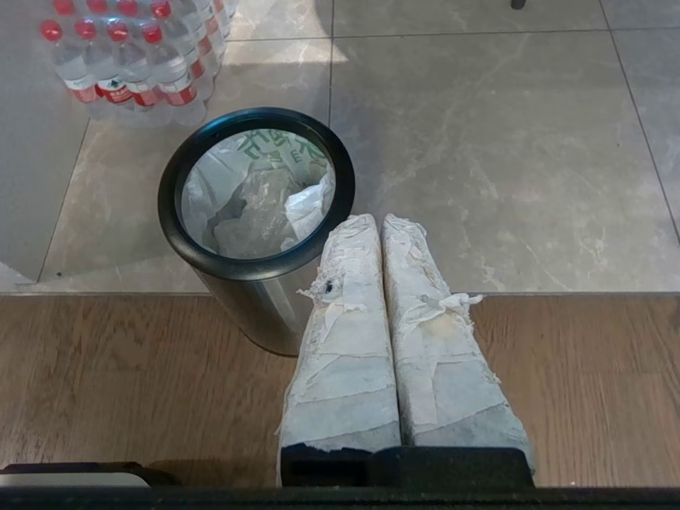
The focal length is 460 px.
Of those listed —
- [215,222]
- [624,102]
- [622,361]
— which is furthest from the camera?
[624,102]

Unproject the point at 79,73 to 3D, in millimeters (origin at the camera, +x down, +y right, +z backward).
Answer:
(-337, -484, -841)

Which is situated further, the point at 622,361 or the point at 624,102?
the point at 624,102

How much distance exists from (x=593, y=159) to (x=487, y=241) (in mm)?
281

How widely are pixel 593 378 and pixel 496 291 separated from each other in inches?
7.60

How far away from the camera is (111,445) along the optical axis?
0.69 m

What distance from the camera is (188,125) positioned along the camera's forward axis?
940 millimetres

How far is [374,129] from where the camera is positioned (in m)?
0.91

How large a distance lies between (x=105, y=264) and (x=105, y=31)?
40.5 cm

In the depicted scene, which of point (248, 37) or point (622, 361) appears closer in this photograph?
point (622, 361)

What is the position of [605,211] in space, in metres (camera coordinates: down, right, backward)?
(-0.078, 0.475, -0.814)

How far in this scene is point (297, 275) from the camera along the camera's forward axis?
0.46 meters

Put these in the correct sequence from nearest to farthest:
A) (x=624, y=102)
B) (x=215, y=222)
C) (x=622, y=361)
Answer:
(x=215, y=222) → (x=622, y=361) → (x=624, y=102)

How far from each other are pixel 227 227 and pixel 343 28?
0.71 metres

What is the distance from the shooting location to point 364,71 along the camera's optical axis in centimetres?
97.7

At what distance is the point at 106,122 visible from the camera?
3.115 ft

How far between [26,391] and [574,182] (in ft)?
3.30

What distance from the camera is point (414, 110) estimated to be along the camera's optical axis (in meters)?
0.92

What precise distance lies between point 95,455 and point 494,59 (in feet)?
3.44

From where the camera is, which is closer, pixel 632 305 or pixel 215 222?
pixel 215 222

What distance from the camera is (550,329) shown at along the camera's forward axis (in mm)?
730

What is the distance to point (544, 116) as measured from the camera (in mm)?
908

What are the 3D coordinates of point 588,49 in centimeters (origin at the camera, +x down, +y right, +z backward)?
(-44.5, 53.7, -98.4)
